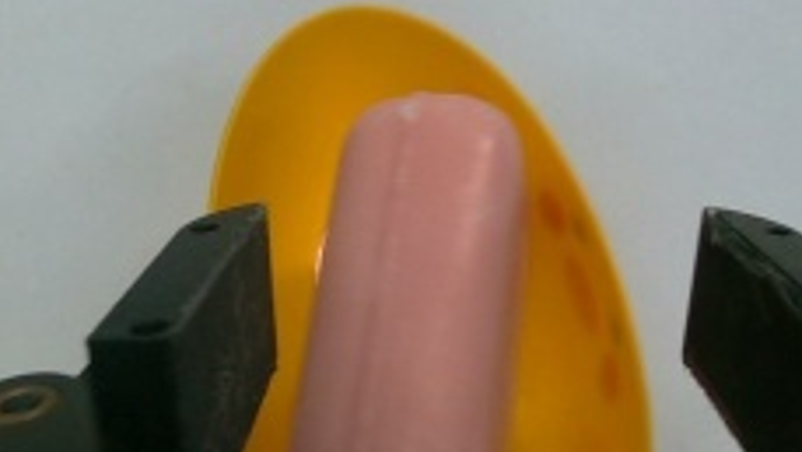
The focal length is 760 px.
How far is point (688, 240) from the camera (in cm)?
19.6
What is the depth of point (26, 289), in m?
0.184
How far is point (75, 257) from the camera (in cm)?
18.7
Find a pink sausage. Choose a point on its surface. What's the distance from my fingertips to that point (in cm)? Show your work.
Where the fingertips would meet: at (468, 247), depth ~ 10.8 cm
Pink sausage: at (411, 369), depth ~ 12.5 cm
Forward = object depth - fingertip depth = 12.5 - 10.8 = 1.7 cm
Right of the fingertips ~ -0.9 cm
Down from the fingertips ~ 1.9 cm
Distance = sqrt(forward**2 + right**2 + down**2) = sqrt(1.7**2 + (-0.9)**2 + 1.9**2) = 2.7 cm
